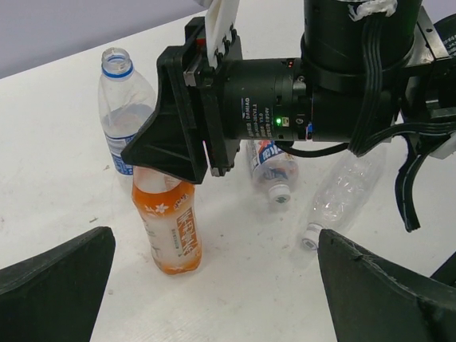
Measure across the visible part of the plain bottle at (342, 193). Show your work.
Real span: about 7.3 cm
Edge pixels: (323, 181), (362, 207)
Span in pixels = sqrt((362 - 323)^2 + (207 - 181)^2) = 47 px
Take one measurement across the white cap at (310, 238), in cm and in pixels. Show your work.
Real span: about 3.5 cm
Edge pixels: (308, 248), (315, 223)
Span in pixels = sqrt((315 - 308)^2 + (248 - 223)^2) = 26 px
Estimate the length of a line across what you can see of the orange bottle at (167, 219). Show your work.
Real span: about 5.1 cm
Edge pixels: (143, 222), (194, 216)
Span in pixels = sqrt((194 - 143)^2 + (222 - 216)^2) = 51 px
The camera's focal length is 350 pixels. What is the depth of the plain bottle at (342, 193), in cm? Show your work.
Distance = focal length * real span / span in pixels = 350 * 7.3 / 47 = 54.4 cm
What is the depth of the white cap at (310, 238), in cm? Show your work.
Distance = focal length * real span / span in pixels = 350 * 3.5 / 26 = 47.1 cm
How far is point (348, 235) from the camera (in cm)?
51.6
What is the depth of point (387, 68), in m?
0.19
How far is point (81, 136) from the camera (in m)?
0.57
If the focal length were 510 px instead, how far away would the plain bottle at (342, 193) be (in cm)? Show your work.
Distance = focal length * real span / span in pixels = 510 * 7.3 / 47 = 79.2 cm
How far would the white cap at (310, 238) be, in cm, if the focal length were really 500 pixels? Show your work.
Distance = focal length * real span / span in pixels = 500 * 3.5 / 26 = 67.3 cm
